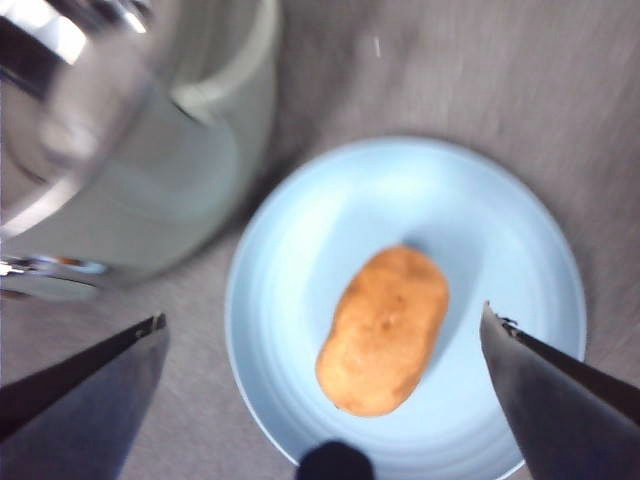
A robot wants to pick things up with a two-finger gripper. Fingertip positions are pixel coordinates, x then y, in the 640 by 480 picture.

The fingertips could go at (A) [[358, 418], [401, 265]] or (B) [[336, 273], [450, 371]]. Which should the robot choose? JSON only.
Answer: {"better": "B", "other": "finger_hits_object"}

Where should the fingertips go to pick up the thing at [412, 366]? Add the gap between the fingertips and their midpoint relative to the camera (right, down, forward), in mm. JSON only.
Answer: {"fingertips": [[322, 303], [451, 357]], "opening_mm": 78, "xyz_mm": [32, 52, 257]}

